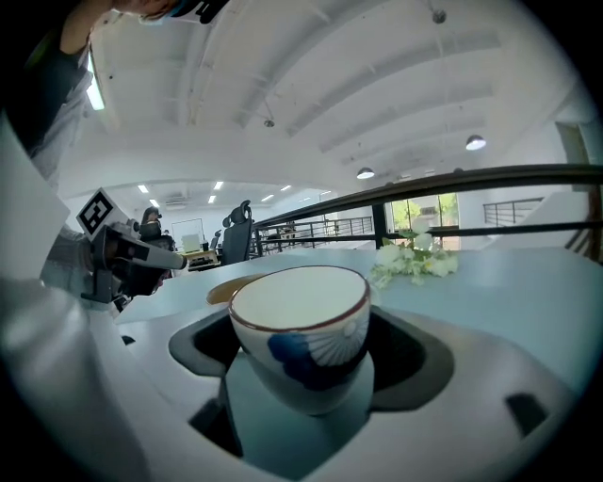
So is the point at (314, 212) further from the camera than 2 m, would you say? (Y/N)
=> N.
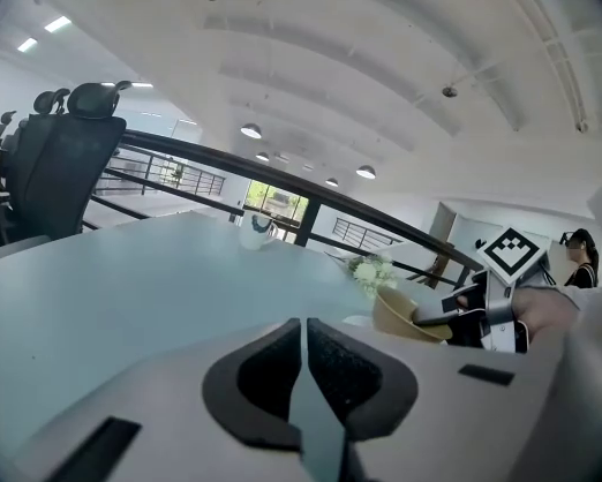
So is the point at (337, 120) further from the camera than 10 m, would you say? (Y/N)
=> N.
